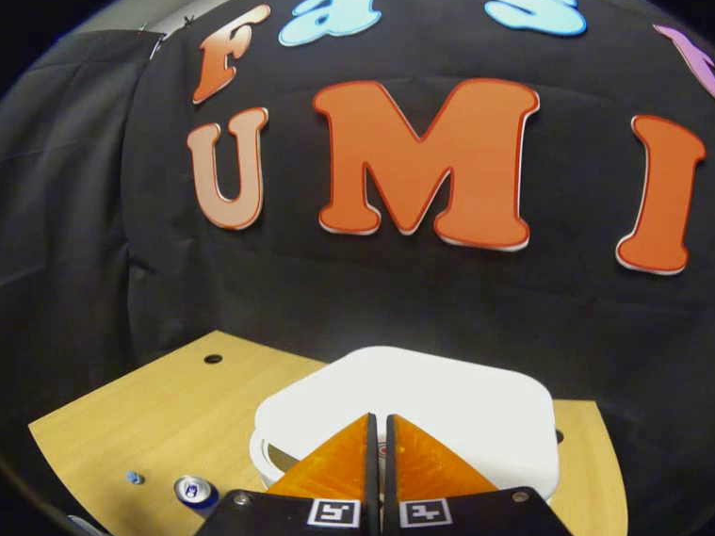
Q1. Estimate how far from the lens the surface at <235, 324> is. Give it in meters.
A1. Roughly 0.78 m.

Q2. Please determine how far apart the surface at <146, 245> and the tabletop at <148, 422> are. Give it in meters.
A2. Roughly 0.58 m in a straight line.

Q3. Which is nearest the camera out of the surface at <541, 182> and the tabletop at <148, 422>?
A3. The surface at <541, 182>, by the look of it.

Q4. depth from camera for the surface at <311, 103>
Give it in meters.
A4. It's about 0.46 m away.

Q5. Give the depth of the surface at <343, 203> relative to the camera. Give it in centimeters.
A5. Roughly 51 cm from the viewpoint.

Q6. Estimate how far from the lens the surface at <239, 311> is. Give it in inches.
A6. About 29 in from the camera.

